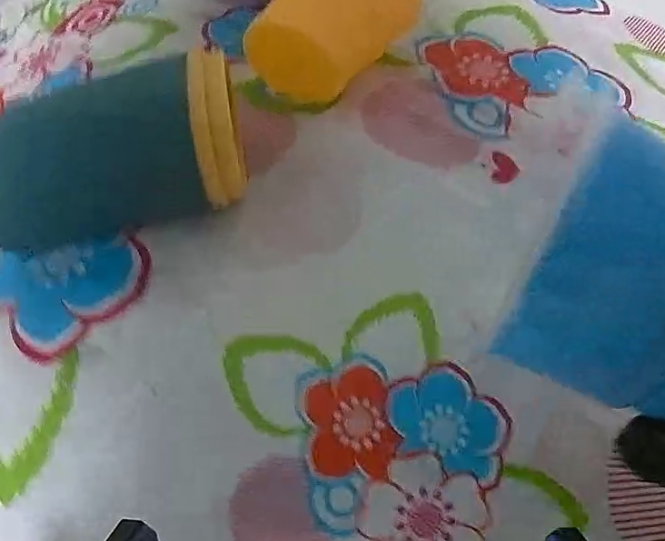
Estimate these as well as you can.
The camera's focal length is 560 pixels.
Operator: What's the depth to the point at (26, 411) (centimetres)? Roughly is fine.
Robot: About 18 centimeters
Operator: Tell me how far into the scene the point at (294, 225) sits, measured from the camera. I need it in centimetres. Roughly is fine.
Robot: About 23 centimeters
Operator: What distance is the point at (477, 406) from the camera at (centimetres)? Roughly is fine.
Robot: About 18 centimeters
Operator: Okay, how far behind the point at (405, 318) does the point at (323, 13) sit (centimetres)? Roughly is fine.
Robot: About 3 centimeters
Operator: How much farther off is the point at (278, 428) than the point at (660, 196) (centimetres)? Roughly is fine.
Robot: About 9 centimeters
Operator: Distance from the point at (278, 428) to the point at (294, 225) (centimetres)? Roughly is fine.
Robot: About 8 centimeters
